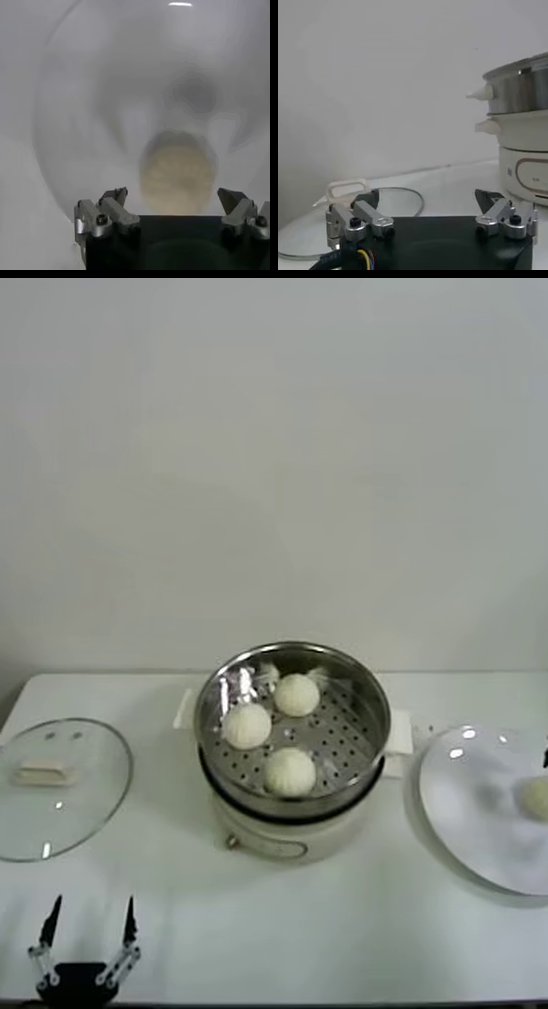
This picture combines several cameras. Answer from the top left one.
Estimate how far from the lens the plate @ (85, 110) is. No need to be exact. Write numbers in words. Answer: twenty-eight centimetres
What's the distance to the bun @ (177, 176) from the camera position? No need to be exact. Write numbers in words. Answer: twenty-eight centimetres
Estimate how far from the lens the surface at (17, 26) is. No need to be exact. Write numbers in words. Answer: twenty-eight centimetres
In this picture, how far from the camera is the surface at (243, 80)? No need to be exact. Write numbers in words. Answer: twenty-seven centimetres
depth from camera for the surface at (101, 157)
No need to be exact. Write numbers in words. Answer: twenty-eight centimetres
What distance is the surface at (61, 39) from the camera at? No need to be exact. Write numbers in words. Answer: twenty-six centimetres
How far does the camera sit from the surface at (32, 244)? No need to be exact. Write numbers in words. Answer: twenty-nine centimetres
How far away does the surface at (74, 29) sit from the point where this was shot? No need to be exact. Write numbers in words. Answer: twenty-six centimetres
